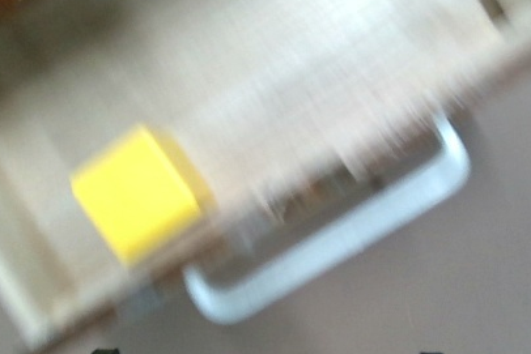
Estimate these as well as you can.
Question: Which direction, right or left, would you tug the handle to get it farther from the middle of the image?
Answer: right

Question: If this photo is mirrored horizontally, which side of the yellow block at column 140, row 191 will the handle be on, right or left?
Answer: left

